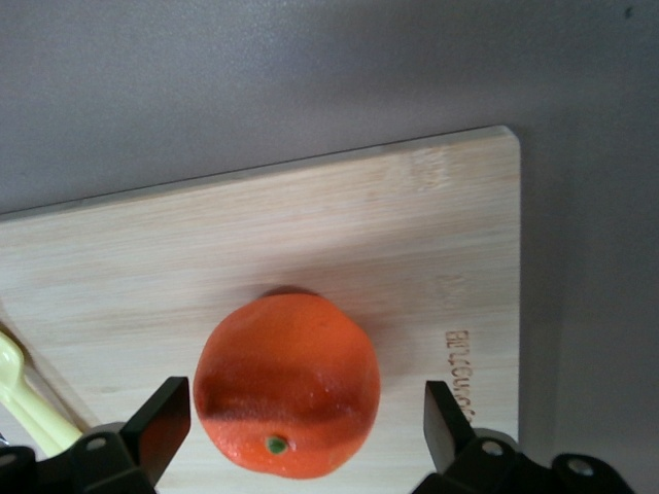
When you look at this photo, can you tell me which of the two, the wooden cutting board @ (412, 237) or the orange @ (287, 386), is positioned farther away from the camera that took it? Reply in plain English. Between the wooden cutting board @ (412, 237) and the orange @ (287, 386), the object deeper in the scene is the wooden cutting board.
